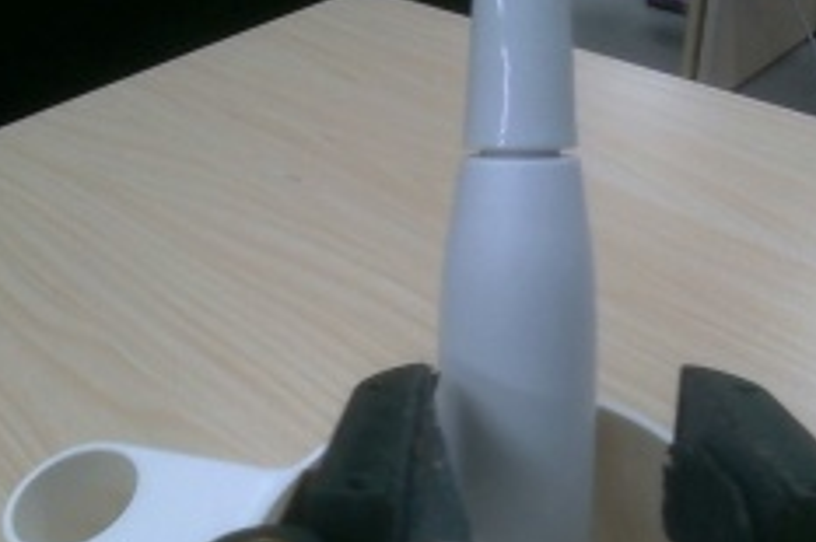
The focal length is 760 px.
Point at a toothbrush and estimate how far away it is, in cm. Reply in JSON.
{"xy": [516, 386], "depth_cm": 9.0}
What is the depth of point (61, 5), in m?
0.519
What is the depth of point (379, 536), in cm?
7.1
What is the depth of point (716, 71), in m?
1.772
